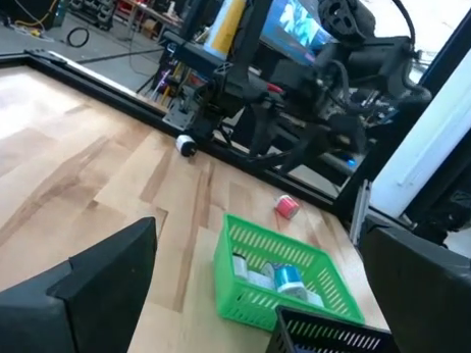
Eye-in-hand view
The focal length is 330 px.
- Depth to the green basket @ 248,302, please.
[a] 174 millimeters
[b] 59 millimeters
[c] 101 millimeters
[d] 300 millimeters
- d
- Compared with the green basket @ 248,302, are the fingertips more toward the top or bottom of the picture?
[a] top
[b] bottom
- a
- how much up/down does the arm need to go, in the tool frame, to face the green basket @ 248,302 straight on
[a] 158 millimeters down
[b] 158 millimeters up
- a
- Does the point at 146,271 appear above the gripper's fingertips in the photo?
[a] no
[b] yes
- a
